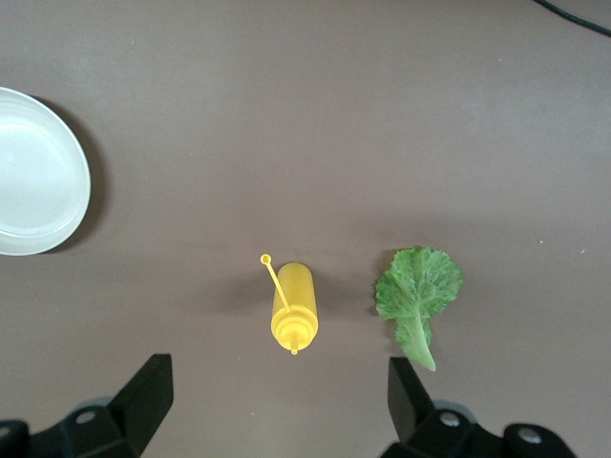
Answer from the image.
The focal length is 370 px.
The approach depth from the fingertips to the lettuce at (418,288) is about 32.6 cm.
To be in line with the lettuce at (418,288), the fingertips should slide 16.2 cm to the right.
